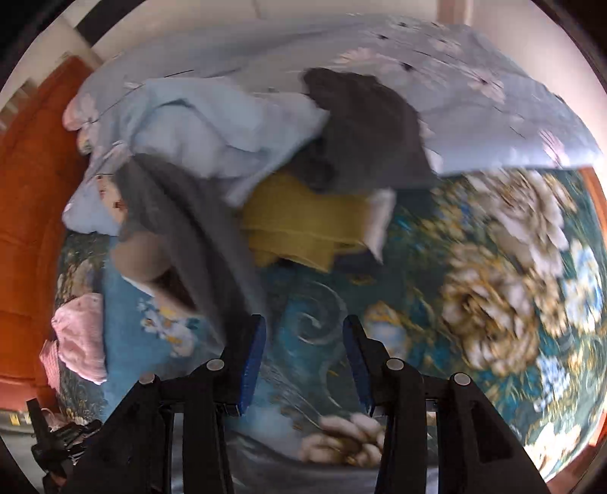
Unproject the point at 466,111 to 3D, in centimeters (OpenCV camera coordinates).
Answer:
(33.3, -29.3, 32.2)

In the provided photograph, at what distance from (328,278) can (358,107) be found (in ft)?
0.823

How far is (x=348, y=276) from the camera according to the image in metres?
0.341

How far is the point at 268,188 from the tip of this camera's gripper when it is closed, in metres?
0.200

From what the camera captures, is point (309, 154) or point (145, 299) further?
point (145, 299)

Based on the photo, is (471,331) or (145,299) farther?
(145,299)

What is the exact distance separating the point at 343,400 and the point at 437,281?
0.747 ft

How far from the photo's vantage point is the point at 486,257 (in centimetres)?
30.0

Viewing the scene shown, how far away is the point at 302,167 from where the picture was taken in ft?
0.873

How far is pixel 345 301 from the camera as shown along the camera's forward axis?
334 millimetres

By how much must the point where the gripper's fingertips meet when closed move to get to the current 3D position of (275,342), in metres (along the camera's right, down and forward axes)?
(-0.043, 0.097, 0.210)

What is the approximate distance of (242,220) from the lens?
28.5cm

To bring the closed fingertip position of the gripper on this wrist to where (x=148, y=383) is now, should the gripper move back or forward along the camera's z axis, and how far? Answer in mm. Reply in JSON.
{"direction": "back", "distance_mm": 68}

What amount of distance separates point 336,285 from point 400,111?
0.915 feet

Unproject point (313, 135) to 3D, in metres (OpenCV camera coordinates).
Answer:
(0.013, -0.145, 0.258)

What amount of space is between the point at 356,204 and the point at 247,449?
434mm

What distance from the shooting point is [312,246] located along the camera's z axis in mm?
296

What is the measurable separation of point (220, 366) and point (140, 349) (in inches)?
20.56

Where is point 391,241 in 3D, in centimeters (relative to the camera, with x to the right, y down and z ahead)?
(13.6, -2.1, 34.2)

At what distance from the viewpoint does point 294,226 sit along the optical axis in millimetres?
285

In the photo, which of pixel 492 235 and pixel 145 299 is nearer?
pixel 492 235

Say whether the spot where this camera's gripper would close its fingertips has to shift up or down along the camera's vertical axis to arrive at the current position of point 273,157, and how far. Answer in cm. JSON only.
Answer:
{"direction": "up", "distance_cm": 14.8}

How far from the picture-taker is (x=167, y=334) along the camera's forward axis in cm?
40.7

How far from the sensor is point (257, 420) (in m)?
0.310

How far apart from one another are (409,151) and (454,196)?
0.475 ft
